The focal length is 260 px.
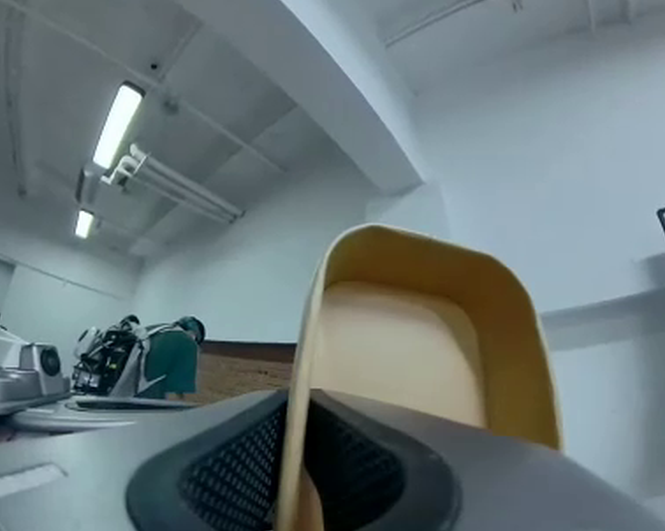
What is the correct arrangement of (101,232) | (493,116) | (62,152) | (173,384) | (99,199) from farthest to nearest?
(101,232), (99,199), (62,152), (493,116), (173,384)

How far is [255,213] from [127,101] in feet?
4.997

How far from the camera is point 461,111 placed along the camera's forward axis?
4.730 ft

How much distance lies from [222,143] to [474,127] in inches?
82.86

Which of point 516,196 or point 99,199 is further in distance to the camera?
point 99,199

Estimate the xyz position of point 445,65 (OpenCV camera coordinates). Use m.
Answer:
(0.808, -1.353, 1.520)

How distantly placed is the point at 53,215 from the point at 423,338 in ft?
19.284

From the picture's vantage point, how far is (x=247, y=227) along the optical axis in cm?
258.3

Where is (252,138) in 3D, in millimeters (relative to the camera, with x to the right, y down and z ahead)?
(-711, -1171, 2207)

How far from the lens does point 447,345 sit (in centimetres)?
16.0

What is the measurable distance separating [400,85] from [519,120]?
83.4 centimetres

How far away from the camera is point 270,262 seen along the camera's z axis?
214.2 cm

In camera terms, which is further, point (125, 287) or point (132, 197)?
point (125, 287)

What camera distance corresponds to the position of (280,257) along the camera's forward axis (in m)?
2.080

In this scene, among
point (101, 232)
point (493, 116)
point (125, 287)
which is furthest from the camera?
point (125, 287)

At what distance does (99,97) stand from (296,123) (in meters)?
1.917

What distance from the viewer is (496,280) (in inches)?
6.47

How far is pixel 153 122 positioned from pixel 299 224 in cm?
172.7

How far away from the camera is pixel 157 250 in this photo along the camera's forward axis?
4362 mm

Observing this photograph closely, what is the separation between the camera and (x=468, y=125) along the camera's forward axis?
1.383 m

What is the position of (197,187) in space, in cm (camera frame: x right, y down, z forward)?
(-132.4, -78.7, 236.9)

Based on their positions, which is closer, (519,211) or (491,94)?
(519,211)

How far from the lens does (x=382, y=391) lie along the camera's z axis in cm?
13.8
